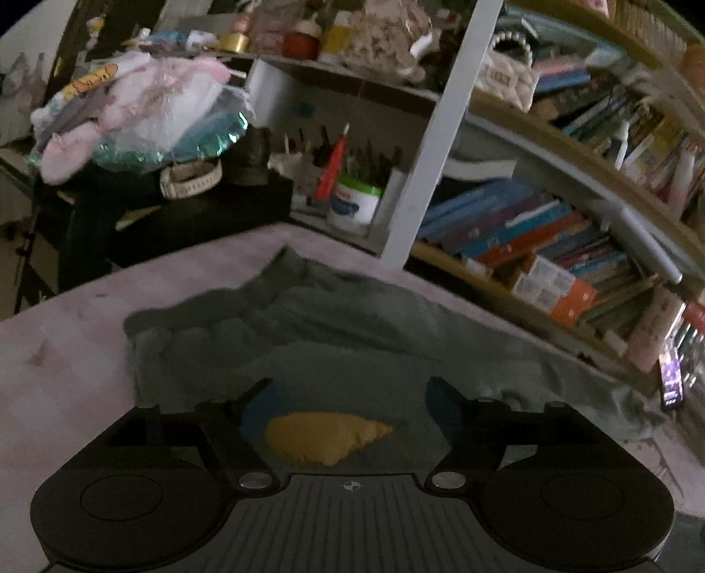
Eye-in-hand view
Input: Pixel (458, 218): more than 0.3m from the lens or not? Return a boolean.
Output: True
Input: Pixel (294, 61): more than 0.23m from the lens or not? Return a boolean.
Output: True
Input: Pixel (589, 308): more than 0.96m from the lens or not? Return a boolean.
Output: False
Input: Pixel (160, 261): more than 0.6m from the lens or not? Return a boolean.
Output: False
